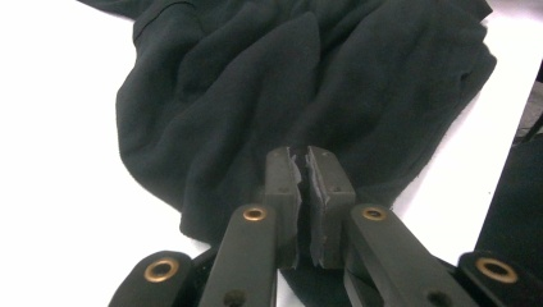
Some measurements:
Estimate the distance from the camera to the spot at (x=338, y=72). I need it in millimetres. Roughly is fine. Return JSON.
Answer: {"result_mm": 160}
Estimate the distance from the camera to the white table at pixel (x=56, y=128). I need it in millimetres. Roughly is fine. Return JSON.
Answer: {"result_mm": 167}
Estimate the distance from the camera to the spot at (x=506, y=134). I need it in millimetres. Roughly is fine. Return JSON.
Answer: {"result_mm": 194}
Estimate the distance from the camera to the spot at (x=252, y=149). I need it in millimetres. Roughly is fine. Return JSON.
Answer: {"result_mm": 142}
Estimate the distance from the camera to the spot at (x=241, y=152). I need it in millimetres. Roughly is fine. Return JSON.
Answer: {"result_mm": 141}
